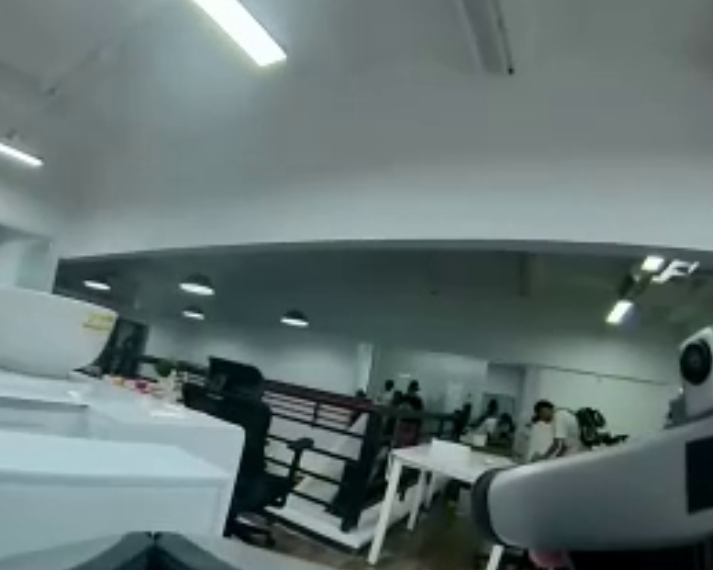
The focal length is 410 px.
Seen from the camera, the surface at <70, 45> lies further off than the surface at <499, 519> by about 2.88 m.
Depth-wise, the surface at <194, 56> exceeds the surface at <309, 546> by 0.87 m.
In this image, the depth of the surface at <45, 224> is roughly 4.52 m.
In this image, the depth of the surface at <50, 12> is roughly 2.59 m.
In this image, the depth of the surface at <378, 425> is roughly 2.90 m.
